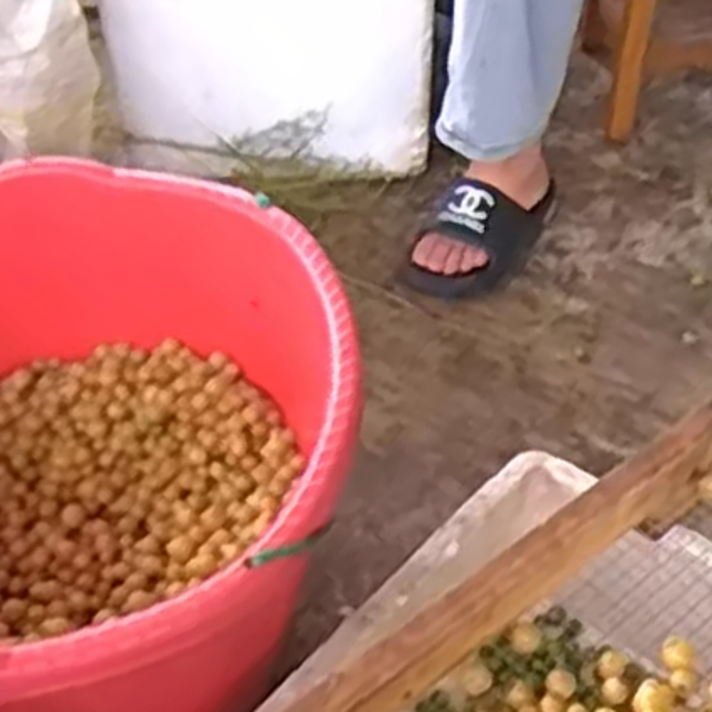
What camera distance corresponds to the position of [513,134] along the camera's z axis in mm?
1192

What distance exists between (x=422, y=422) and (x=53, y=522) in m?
0.373

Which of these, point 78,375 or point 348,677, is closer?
point 348,677

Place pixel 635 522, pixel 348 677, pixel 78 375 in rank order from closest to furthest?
pixel 348 677
pixel 635 522
pixel 78 375

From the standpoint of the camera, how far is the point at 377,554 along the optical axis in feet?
3.391

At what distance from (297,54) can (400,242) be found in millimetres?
240

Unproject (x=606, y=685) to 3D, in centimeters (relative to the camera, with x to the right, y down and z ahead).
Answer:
(12.2, 16.1, 57.1)

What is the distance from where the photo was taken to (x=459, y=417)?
3.716 ft

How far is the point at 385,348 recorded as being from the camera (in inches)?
48.05

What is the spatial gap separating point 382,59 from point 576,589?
66.7cm

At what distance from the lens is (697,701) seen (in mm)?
568

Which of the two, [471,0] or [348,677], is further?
[471,0]

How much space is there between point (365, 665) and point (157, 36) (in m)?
0.928

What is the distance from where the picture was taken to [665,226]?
1.364m

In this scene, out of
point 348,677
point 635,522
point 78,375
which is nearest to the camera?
point 348,677

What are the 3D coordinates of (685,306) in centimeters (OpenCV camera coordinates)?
(35.9, -5.4, 126.4)

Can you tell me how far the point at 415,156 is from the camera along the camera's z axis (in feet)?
4.558

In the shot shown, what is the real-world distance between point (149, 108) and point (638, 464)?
2.889 ft

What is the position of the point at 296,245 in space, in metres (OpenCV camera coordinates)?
(-0.044, -0.082, 0.884)

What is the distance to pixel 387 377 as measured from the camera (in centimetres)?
119.1

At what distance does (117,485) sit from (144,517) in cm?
3.9

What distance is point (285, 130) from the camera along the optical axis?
4.407 ft
